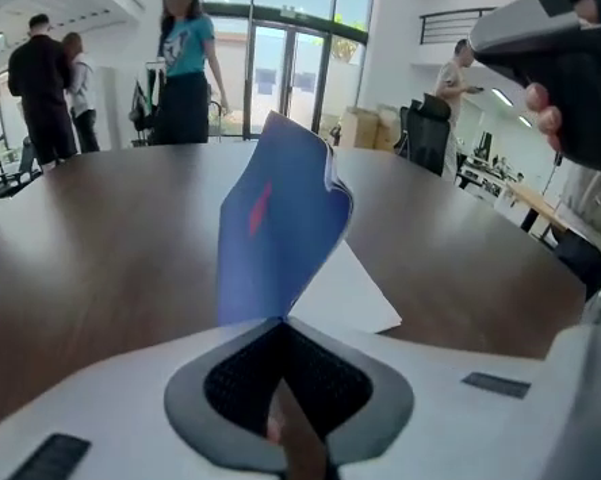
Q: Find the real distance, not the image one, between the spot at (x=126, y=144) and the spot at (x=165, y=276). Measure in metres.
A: Best guess: 4.428 m.
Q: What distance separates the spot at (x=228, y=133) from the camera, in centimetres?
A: About 374.2 cm from the camera.
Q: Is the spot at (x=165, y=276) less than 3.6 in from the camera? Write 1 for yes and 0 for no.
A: 0
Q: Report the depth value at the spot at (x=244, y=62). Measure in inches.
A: Close to 116.1 in.
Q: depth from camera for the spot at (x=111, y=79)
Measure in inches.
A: Approximately 77.4 in.
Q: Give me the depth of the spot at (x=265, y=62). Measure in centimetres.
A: Maybe 309.9 cm.
